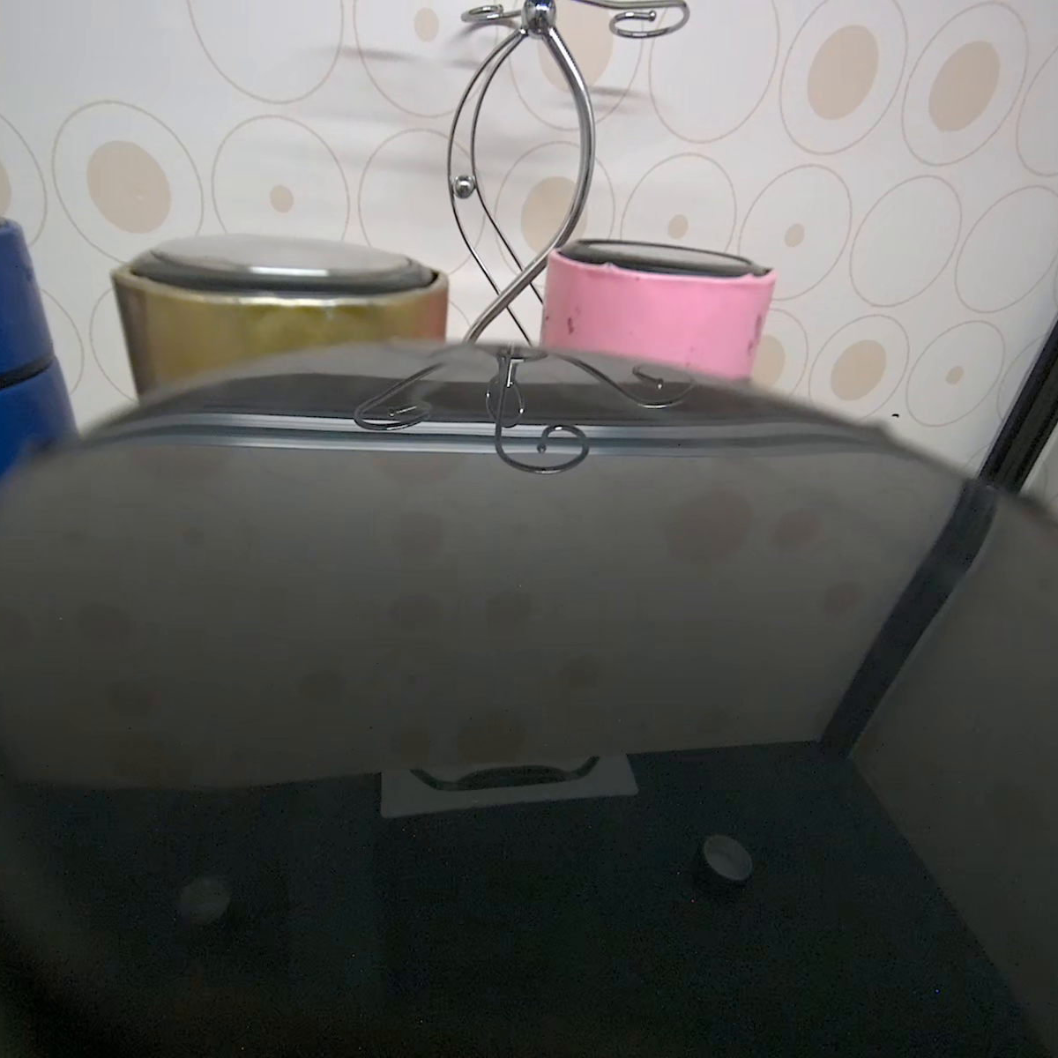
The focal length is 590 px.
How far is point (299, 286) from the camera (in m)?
0.096
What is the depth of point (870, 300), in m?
0.565
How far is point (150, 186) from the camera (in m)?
0.450
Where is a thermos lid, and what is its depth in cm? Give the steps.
Pixel: (206, 262)
Opposite edges: (139, 258), (435, 273)
Size in pixels = √((435 − 139)² + (273 − 258)²) = 296 px
Real size ≈ 5.3 cm
Distance = focal length × real size ÷ size in pixels = 590 × 5.3 ÷ 296 = 10.6 cm
